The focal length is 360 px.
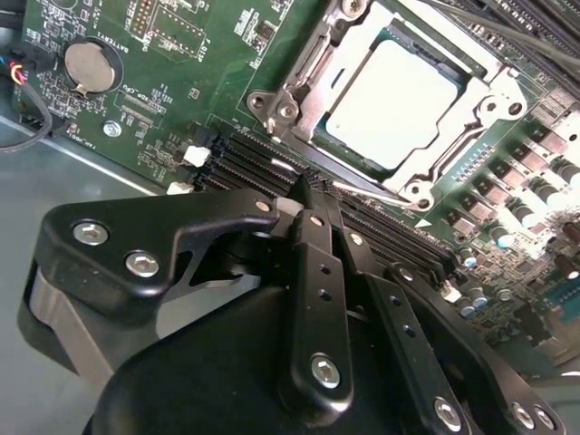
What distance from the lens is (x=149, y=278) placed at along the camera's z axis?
0.222ft

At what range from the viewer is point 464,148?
0.511 ft

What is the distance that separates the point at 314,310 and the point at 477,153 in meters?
0.13

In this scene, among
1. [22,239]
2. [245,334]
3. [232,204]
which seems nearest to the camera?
[245,334]

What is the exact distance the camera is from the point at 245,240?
4.20 inches

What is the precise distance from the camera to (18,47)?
0.14 metres

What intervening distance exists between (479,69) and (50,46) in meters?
0.18

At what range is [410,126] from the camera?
15.0 centimetres

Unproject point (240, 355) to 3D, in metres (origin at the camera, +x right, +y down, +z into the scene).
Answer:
(-0.009, 0.026, 0.066)

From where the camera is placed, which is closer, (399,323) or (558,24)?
(399,323)

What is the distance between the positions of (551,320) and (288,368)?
0.701ft

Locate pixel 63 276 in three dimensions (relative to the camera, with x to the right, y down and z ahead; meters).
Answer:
(-0.042, 0.011, 0.066)

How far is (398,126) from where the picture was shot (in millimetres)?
150

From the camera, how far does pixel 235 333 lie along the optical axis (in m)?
0.07

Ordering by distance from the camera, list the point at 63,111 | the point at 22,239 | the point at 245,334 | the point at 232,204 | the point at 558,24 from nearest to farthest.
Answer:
the point at 245,334 → the point at 232,204 → the point at 558,24 → the point at 63,111 → the point at 22,239

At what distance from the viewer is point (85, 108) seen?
0.528 ft

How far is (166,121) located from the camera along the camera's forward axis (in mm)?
163

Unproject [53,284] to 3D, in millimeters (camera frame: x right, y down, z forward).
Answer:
(-44, 13, 67)

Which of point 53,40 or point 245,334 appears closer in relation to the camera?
point 245,334

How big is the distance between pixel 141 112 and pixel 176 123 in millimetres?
16

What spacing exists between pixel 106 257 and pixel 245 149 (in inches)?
4.13

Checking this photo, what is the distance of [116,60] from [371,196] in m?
0.13

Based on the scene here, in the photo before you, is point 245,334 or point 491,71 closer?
point 245,334
